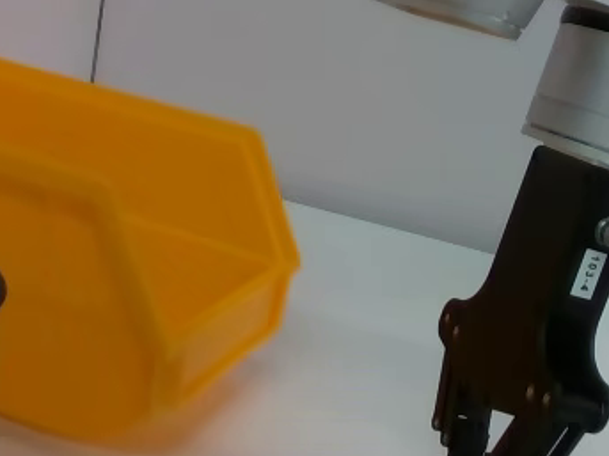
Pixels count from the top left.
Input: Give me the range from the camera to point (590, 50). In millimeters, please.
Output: around 350 millimeters
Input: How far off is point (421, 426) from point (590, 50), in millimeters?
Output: around 239 millimeters
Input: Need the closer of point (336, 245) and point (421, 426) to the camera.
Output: point (421, 426)
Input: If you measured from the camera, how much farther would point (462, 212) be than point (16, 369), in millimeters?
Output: around 401 millimeters
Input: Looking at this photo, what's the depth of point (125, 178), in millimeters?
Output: around 553 millimeters
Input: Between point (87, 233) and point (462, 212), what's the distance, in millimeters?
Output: around 485 millimeters
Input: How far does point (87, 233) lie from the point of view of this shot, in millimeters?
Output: around 420 millimeters
